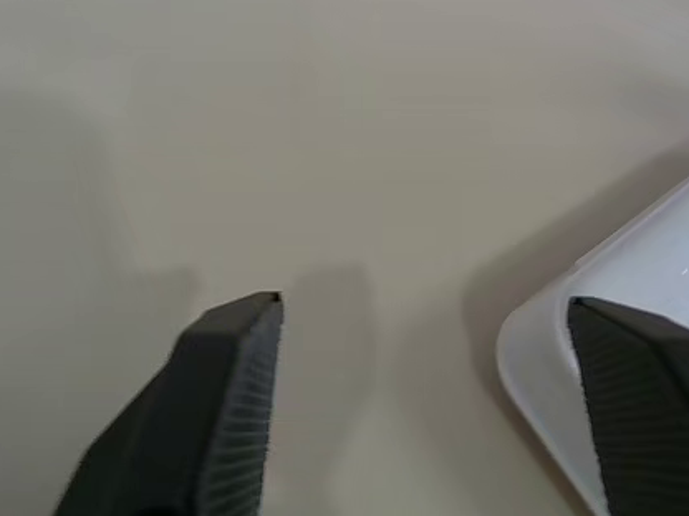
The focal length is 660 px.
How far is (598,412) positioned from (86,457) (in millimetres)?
65

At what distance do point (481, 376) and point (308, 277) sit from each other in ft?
0.162

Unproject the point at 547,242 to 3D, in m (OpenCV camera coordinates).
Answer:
(0.061, -0.005, 0.192)

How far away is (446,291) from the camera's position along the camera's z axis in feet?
0.553

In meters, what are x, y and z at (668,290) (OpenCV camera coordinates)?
(0.084, 0.008, 0.165)

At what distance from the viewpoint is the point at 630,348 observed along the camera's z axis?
0.258 ft

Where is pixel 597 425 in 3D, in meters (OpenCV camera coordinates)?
(0.036, 0.024, 0.089)

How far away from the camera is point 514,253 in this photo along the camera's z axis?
184mm

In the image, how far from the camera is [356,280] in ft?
0.525

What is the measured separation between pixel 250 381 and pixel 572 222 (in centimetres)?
15.1

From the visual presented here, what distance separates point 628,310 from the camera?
0.305 ft

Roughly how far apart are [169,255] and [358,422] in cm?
5.5

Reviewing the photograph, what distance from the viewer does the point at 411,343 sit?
0.517ft

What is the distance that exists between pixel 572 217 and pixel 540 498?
0.300 feet

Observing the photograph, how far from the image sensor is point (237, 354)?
7.4 cm

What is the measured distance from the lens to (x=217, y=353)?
7.4 cm

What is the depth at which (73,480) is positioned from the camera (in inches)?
2.56
